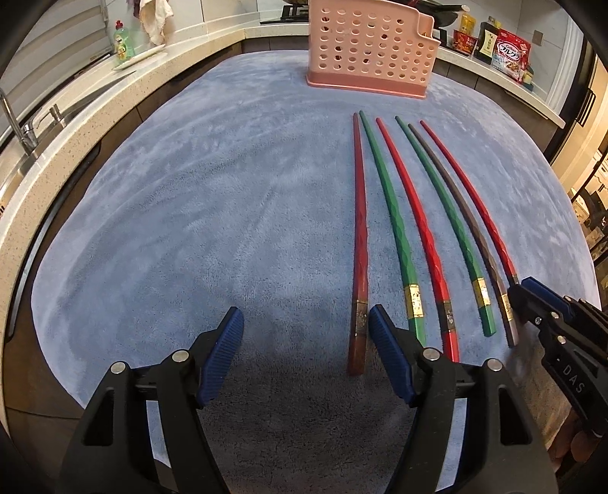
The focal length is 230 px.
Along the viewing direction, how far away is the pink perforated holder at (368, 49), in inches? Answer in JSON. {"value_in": 8.5}
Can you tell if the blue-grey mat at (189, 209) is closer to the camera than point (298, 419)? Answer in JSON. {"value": false}
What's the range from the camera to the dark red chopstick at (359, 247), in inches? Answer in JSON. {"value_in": 5.5}
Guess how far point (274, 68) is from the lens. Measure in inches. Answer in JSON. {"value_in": 12.6}
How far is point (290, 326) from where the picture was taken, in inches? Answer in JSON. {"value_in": 4.7}
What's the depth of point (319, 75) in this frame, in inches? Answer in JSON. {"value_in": 10.2}
